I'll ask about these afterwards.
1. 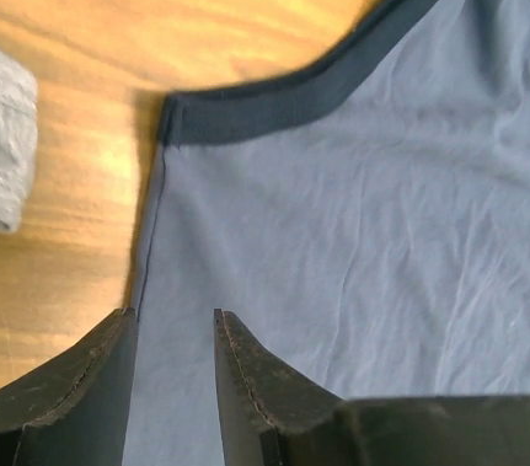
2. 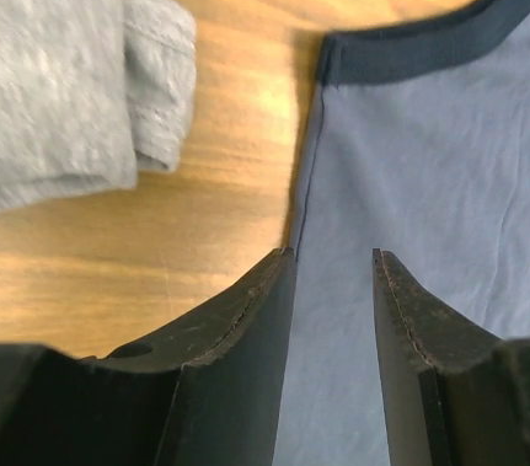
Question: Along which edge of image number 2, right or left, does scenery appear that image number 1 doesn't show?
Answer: Left

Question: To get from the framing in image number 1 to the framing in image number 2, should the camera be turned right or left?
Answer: Left

